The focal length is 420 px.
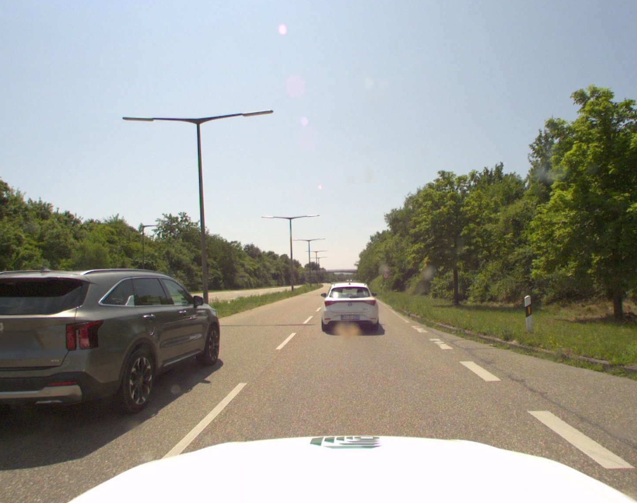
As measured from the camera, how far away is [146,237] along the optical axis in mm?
64135

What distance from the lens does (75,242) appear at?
1770 inches

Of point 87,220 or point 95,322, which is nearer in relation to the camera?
point 95,322

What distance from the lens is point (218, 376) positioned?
6918mm

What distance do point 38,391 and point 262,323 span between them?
1215 centimetres

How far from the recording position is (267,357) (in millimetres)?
8442

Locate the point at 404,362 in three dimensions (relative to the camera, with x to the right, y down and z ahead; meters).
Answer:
(1.61, 2.04, 7.70)

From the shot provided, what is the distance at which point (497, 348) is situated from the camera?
29.3 ft

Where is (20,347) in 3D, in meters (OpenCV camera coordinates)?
(-2.51, 0.81, 3.68)

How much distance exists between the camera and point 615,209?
11768mm

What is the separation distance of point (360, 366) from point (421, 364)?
1076 millimetres

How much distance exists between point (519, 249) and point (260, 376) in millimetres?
19050

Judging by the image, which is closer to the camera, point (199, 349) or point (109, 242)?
point (199, 349)

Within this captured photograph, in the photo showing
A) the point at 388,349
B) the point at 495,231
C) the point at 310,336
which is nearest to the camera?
the point at 388,349

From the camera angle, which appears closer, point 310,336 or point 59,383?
point 59,383

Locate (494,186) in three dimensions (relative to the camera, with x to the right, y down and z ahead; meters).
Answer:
(18.64, -6.68, 44.34)

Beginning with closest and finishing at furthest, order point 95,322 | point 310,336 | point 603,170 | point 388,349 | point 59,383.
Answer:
point 59,383
point 95,322
point 388,349
point 310,336
point 603,170

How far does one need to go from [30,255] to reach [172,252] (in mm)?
29002

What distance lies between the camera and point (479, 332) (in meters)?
10.4

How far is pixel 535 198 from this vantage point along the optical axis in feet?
86.2

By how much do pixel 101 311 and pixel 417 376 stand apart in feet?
14.6

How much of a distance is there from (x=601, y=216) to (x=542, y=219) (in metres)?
1.67

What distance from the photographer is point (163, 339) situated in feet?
19.2
